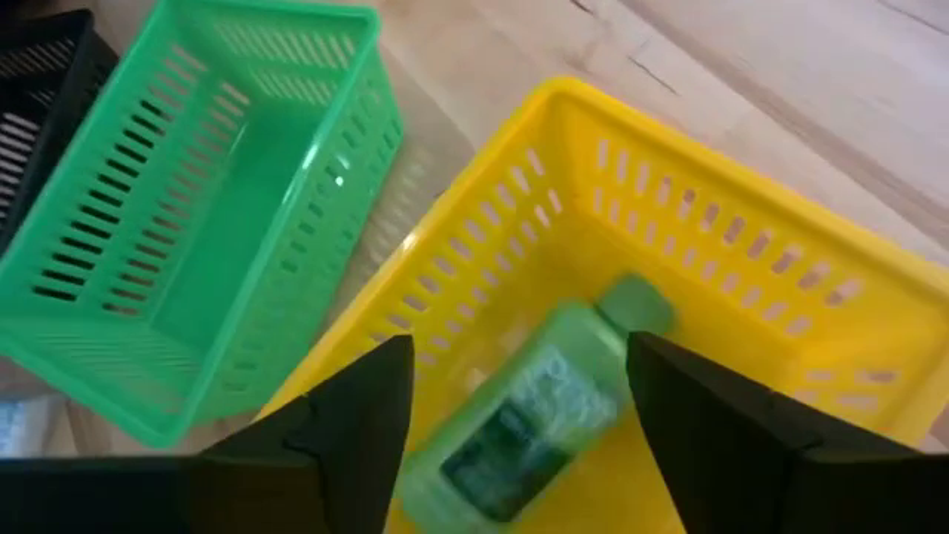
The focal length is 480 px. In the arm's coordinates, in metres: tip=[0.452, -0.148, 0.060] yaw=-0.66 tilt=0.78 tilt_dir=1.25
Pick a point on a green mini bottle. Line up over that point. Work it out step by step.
Green mini bottle: pixel (537, 399)
Spot straight below the gripper: (547, 364)
Gap right in the picture ~ -0.003 m
Gap up in the picture ~ -0.009 m
Picture right, in the arm's axes = (cos(yaw), sin(yaw)) = (cos(-0.66), sin(-0.66)) = (0.790, -0.613)
Picture up, in the arm's axes = (-sin(yaw), cos(yaw)) = (0.613, 0.790)
Move = gap right * picture right + gap up * picture up = -0.003 * (0.790, -0.613) + (-0.009) * (0.613, 0.790) = (-0.008, -0.005) m
Target = tip + move = (0.452, -0.148) + (-0.008, -0.005) = (0.444, -0.153) m
Distance to move = sqrt((-0.008)**2 + (-0.005)**2) = 0.009 m
Lined up already (within 0.02 m)? 0.009 < 0.02, so yes
